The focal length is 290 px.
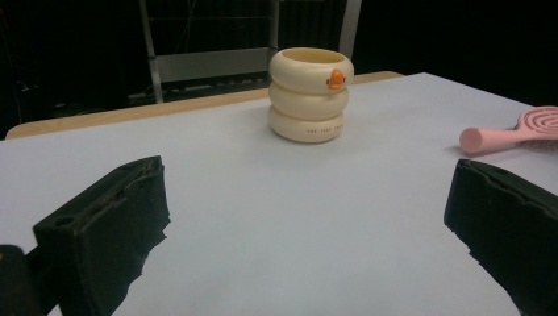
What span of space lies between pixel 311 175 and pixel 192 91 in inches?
76.02

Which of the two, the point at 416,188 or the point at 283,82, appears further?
the point at 283,82

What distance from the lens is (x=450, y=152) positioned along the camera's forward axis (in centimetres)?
36.8

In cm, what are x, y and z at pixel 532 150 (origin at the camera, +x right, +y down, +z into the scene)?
(34.1, -1.0, 38.1)

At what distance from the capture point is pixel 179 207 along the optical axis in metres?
0.25

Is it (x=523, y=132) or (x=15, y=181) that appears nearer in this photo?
(x=15, y=181)

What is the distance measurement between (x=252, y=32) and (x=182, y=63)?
1.790 feet

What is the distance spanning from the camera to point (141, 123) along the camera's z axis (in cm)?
39.0

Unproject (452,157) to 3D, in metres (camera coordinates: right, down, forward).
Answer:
(0.216, -0.001, 0.355)

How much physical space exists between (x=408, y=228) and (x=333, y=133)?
0.508ft

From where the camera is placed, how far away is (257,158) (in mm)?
329

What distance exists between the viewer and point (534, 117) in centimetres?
39.7

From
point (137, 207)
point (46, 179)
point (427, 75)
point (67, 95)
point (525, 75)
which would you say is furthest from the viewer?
point (67, 95)

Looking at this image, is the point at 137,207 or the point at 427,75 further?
the point at 427,75

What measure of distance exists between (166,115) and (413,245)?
1.170ft

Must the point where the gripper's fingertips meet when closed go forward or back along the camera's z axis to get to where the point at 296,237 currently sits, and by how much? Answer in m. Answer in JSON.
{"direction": "forward", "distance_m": 0.119}

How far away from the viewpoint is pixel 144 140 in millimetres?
351

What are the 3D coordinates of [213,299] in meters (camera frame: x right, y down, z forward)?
(-0.042, 0.092, 0.185)

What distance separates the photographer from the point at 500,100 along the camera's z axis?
1.790ft

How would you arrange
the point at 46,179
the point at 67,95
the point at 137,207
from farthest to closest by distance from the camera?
the point at 67,95 > the point at 46,179 > the point at 137,207

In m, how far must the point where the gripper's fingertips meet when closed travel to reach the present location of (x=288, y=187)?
0.17

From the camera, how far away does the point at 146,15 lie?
4.586ft

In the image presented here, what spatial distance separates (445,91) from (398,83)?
0.303ft

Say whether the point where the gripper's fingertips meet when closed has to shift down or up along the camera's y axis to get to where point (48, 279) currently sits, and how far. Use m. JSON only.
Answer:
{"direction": "down", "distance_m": 0.017}

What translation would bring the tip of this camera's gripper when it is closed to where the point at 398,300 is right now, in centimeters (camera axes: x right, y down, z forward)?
(7.0, 8.8, 7.7)

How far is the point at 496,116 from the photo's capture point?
478mm
